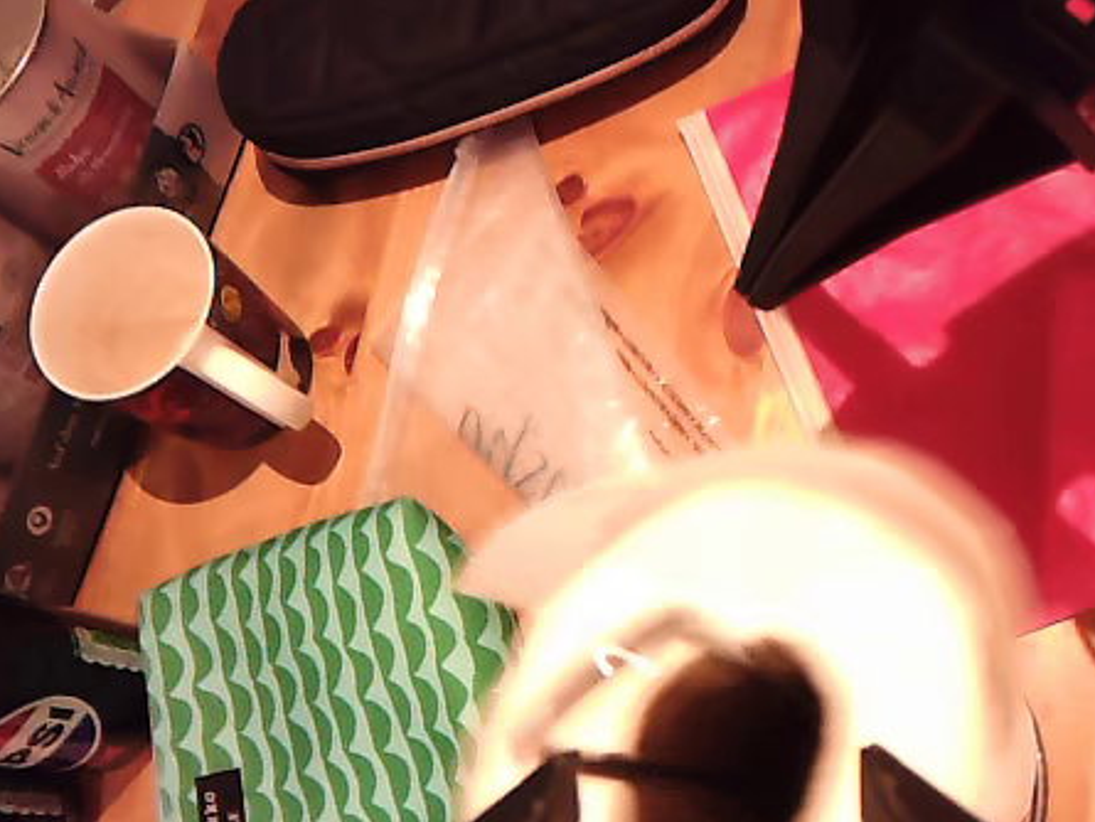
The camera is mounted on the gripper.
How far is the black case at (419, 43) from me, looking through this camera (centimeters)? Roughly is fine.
48 cm.

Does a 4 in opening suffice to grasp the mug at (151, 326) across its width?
Yes.

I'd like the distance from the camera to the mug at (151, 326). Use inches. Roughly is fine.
17 in.

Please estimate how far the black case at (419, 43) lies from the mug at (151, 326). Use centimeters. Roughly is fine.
17 cm.

